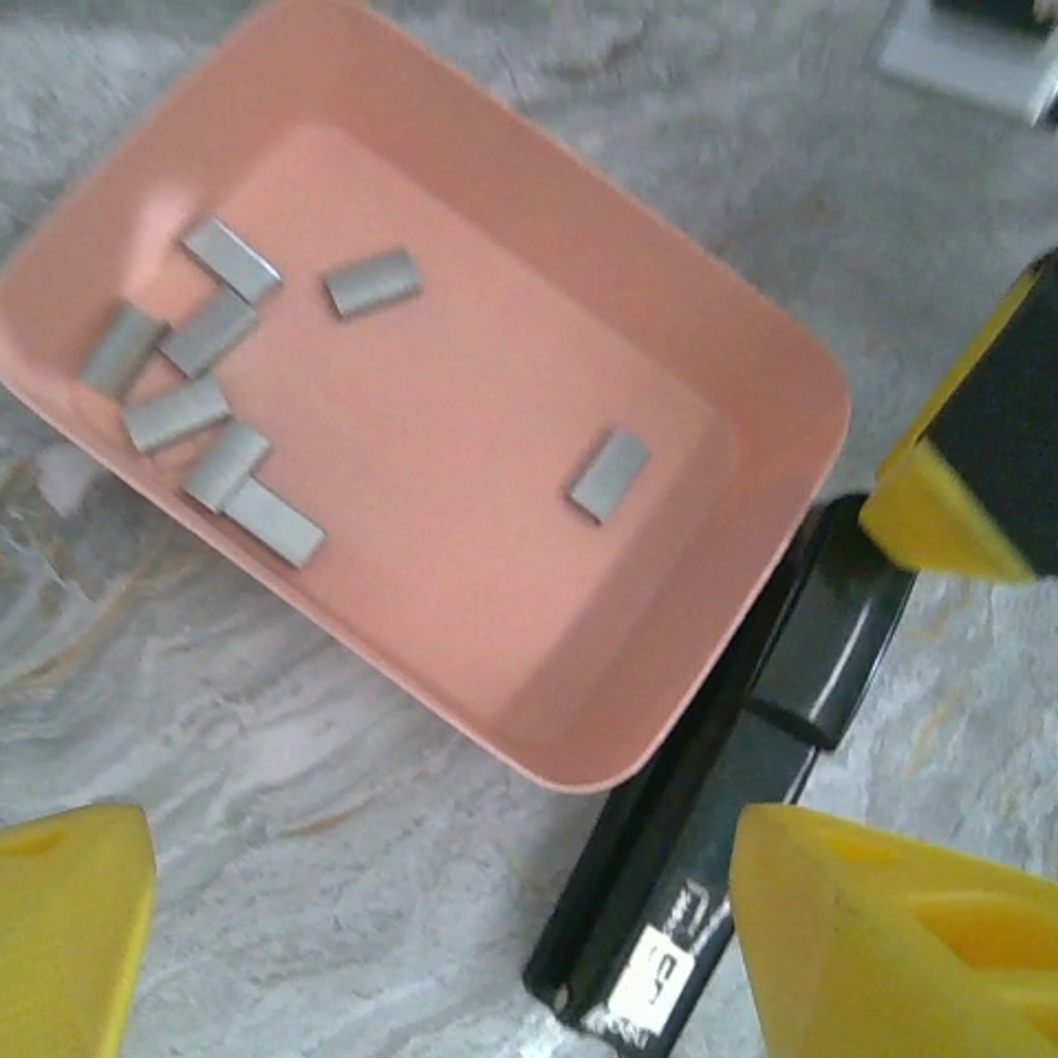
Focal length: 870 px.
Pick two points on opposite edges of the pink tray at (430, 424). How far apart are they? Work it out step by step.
Physical size ≈ 18.1 cm
Opposite edges: (119, 149), (743, 609)
Size in the image = √((743 − 119)² + (609 − 149)²) = 775 px
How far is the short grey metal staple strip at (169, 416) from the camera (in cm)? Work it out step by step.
Physical size ≈ 2.6 cm
Opposite edges: (131, 432), (223, 395)
Size in the image = √((223 − 131)² + (432 − 395)²) = 99 px
Distance from the camera = focal length × physical size ÷ size in the image = 870 × 2.6 ÷ 99 = 22.8 cm
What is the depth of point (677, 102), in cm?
27.5
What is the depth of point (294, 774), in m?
0.222
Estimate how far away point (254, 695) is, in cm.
22.5
